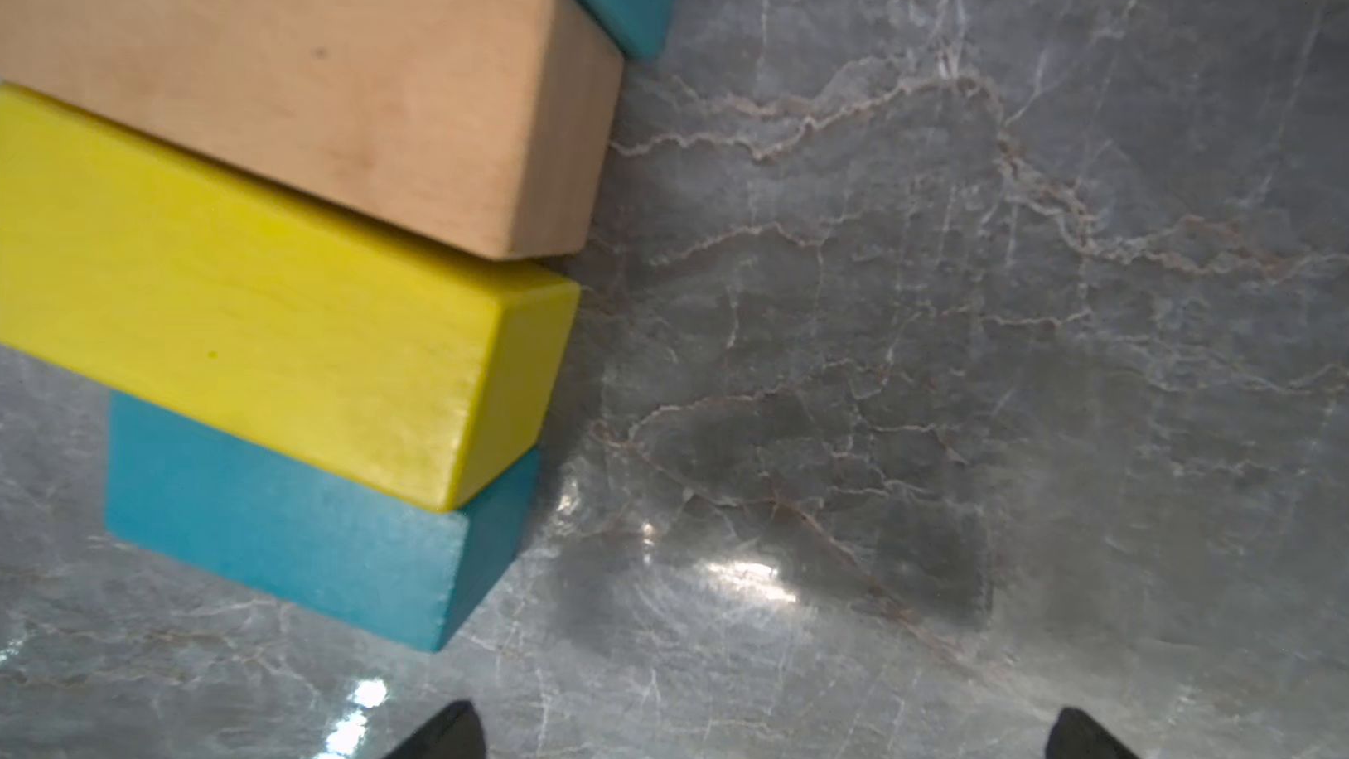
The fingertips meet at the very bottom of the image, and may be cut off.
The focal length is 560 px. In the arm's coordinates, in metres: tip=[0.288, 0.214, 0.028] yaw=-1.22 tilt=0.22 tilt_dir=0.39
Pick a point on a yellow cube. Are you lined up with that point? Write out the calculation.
Yellow cube: at (270, 314)
Going straight down, the gripper lands at: (762, 659)
Gap right in the image ~ -0.061 m
Gap up in the image ~ 0.067 m
Image right, in the arm's axes = (cos(yaw), sin(yaw)) = (cos(-1.22), sin(-1.22)) = (0.344, -0.939)
Image up, in the arm's axes = (-sin(yaw), cos(yaw)) = (0.939, 0.344)
Move = gap right * image right + gap up * image up = -0.061 * (0.344, -0.939) + 0.067 * (0.939, 0.344) = (0.042, 0.080) m
Goal = tip + move = (0.288, 0.214) + (0.042, 0.080) = (0.330, 0.294) m
Length of the move = sqrt(0.042**2 + 0.080**2) = 0.090 m
Lined up (within 0.02 m)? 0.090 >= 0.02, so no
